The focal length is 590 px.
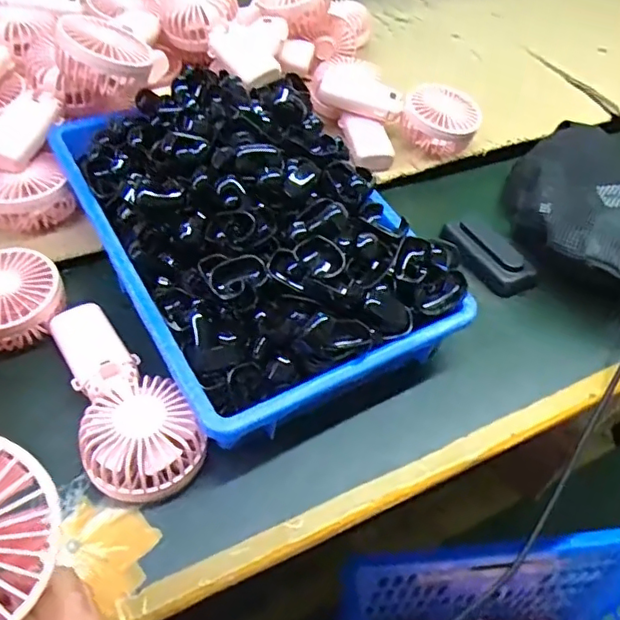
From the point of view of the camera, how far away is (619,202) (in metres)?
0.57

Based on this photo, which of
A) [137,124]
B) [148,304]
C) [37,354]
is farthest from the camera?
[137,124]

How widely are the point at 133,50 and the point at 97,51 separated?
4.9 centimetres

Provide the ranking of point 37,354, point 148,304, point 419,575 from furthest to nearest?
point 419,575 > point 37,354 > point 148,304

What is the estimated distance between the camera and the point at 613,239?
549 millimetres

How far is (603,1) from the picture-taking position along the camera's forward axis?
0.95m

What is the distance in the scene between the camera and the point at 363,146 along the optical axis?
660mm

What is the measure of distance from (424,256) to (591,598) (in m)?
0.79

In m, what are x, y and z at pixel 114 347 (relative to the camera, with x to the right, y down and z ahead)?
(-0.155, 0.030, 0.471)

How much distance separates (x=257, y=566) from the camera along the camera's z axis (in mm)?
403

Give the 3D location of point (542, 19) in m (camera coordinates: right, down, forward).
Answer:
(0.360, -0.449, 0.916)

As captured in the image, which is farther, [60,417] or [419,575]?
[419,575]

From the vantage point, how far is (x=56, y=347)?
497mm

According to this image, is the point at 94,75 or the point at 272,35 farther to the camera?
the point at 272,35

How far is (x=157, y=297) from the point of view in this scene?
1.565ft

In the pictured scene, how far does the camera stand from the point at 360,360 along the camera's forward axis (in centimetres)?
44.5

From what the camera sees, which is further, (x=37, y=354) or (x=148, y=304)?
(x=37, y=354)

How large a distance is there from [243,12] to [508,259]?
42.1cm

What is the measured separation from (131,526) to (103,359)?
128 millimetres

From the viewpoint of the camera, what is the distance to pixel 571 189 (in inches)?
23.18

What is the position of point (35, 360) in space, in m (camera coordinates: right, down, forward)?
(-0.232, 0.043, 0.500)

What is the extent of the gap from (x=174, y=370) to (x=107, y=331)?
0.09 metres

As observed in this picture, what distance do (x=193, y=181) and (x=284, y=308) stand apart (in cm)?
14.0
